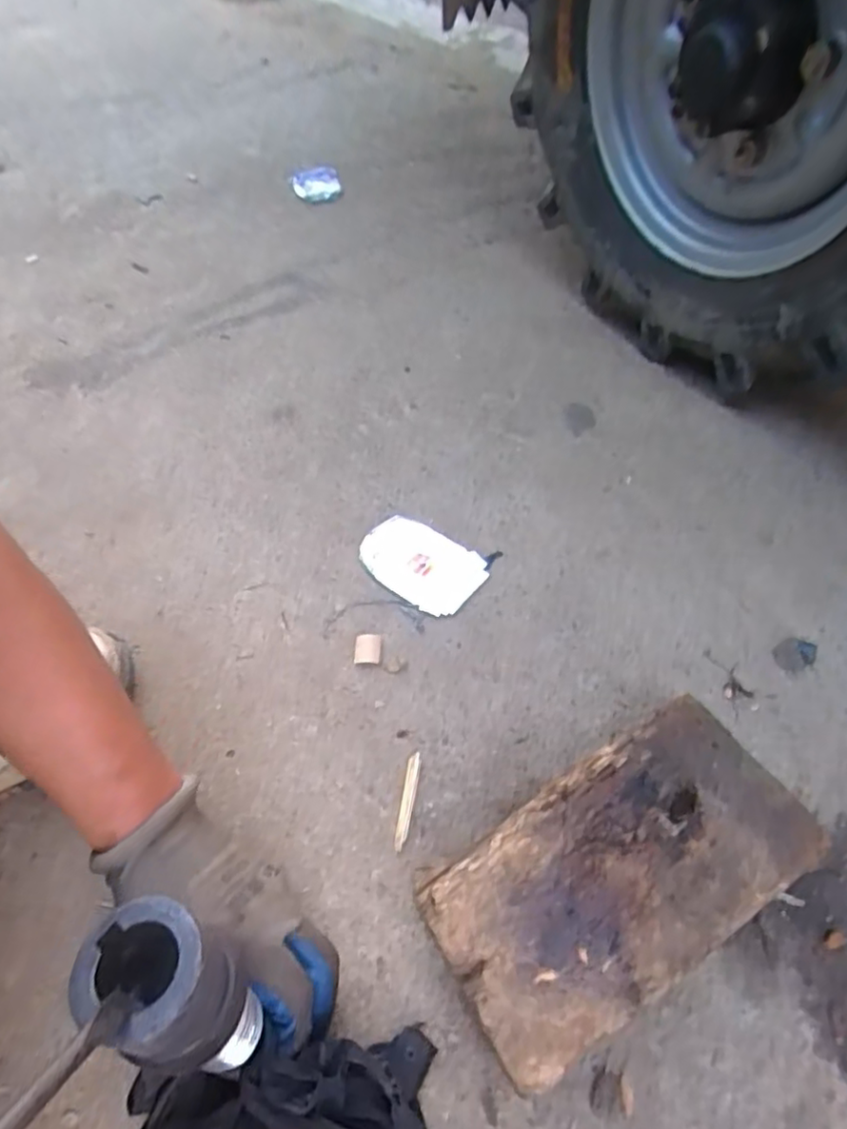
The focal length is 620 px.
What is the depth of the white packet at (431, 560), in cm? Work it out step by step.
Opposite edges: (370, 531), (470, 597)
Physical size ≈ 10.5 cm
Size in pixels = √((470 − 370)² + (597 − 531)²) = 120 px
Distance from the camera = focal length × physical size / size in pixels = 620 × 10.5 / 120 = 54.2 cm
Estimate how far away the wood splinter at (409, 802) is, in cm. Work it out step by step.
Opposite edges: (416, 751), (398, 853)
Physical size ≈ 7.2 cm
Size in pixels = √((416 − 398)² + (853 − 751)²) = 104 px
Distance from the camera = focal length × physical size / size in pixels = 620 × 7.2 / 104 = 42.9 cm
